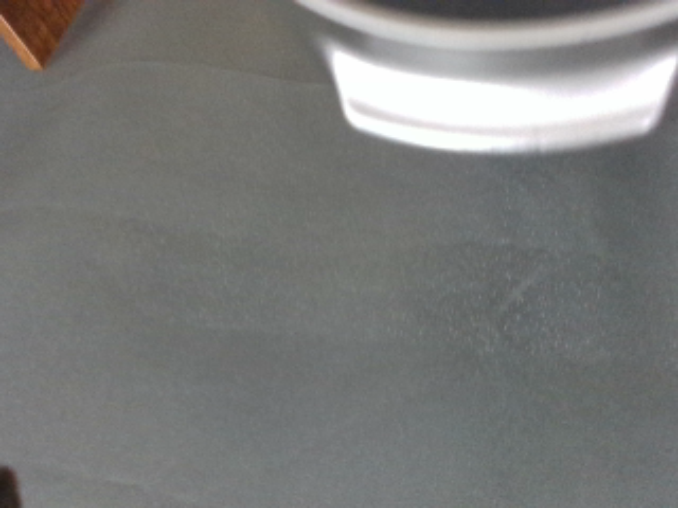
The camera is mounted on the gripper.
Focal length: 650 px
dist the surface at (164, 274) to the surface at (159, 269): 0.4 cm
camera range to the surface at (299, 98): 42.1 cm
the surface at (272, 327) depth (from camera): 33.0 cm
measured distance the surface at (615, 221) to the surface at (448, 288): 9.2 cm
depth to the surface at (159, 269): 35.6 cm
real distance the surface at (64, 85) to the surface at (299, 98): 18.2 cm
the surface at (64, 85) distance to camera: 47.2 cm
the surface at (615, 221) camera distance: 32.8 cm
